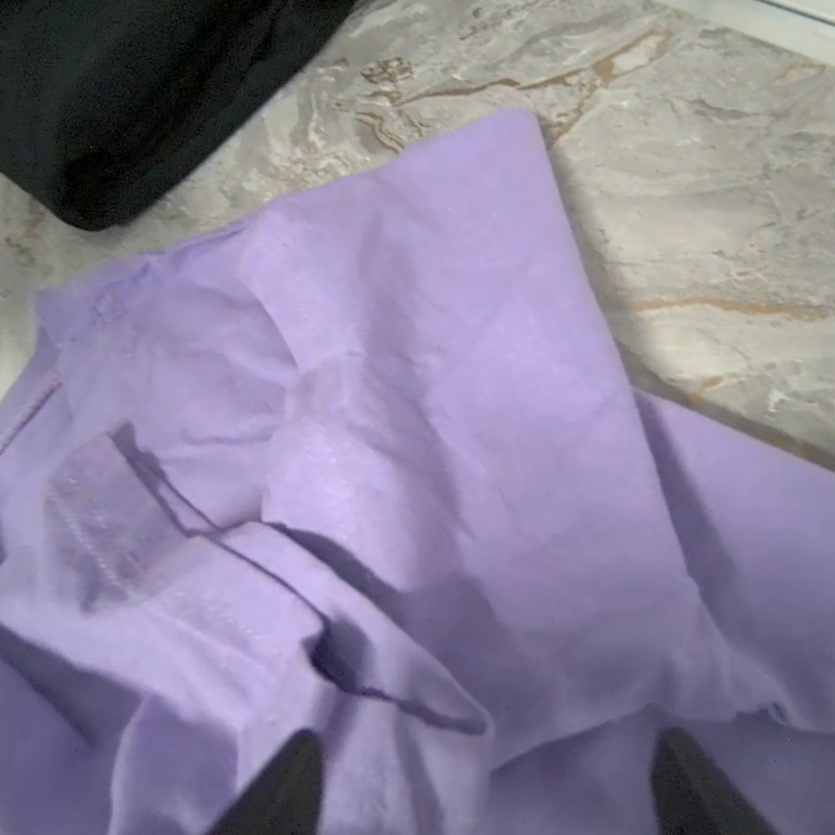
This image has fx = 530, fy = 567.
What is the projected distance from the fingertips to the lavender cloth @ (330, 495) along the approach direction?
6.0 centimeters
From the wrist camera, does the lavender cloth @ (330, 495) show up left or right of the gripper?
Left
